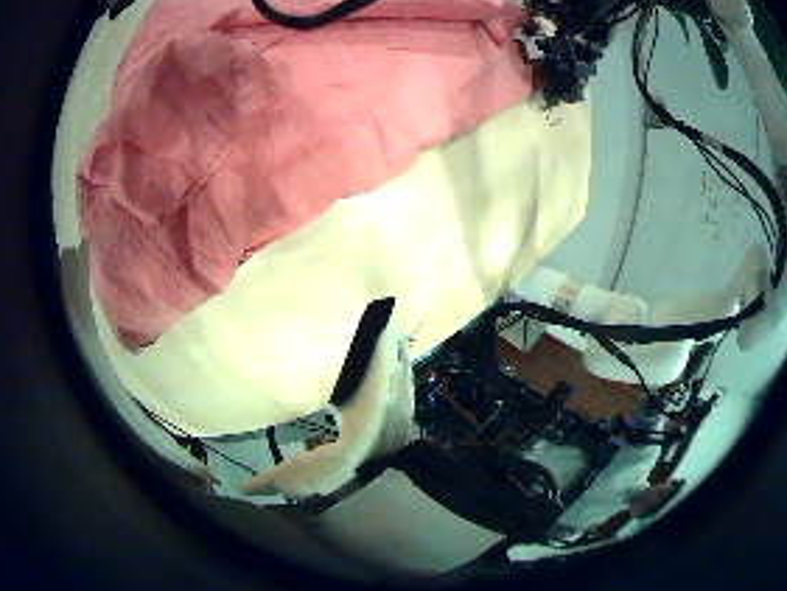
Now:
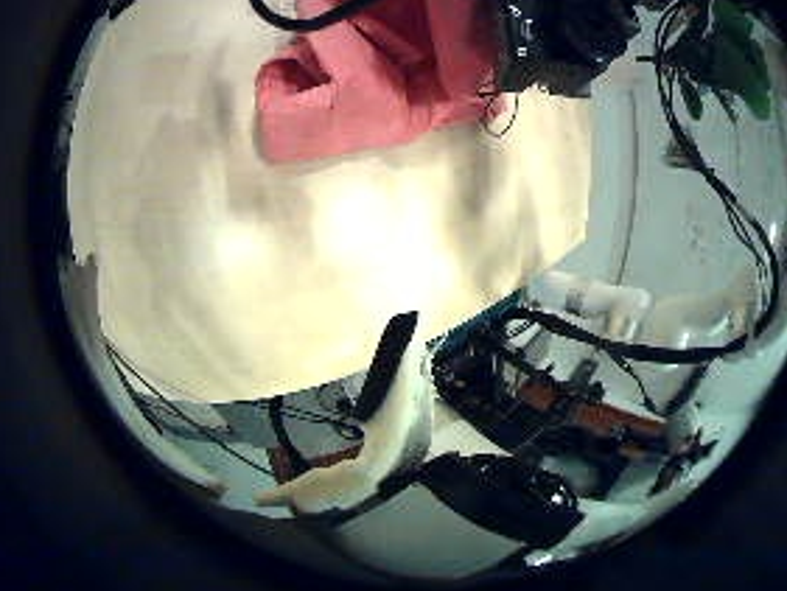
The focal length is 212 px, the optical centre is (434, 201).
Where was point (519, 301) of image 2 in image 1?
[511, 298]
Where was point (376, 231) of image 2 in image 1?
[282, 317]
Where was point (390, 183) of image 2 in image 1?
[275, 272]
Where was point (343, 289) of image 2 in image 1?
[276, 363]
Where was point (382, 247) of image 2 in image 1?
[295, 328]
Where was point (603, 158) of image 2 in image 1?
[606, 112]
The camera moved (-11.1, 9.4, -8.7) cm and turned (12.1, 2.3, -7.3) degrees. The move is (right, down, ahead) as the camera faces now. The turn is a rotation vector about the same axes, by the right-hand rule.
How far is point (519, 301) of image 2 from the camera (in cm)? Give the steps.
In image 1: (511, 298)
Lens distortion: too large to triangulate
Depth by eye ≈ 51.5 cm
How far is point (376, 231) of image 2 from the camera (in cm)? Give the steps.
In image 1: (282, 317)
Lens distortion: too large to triangulate
Depth by eye ≈ 21.8 cm
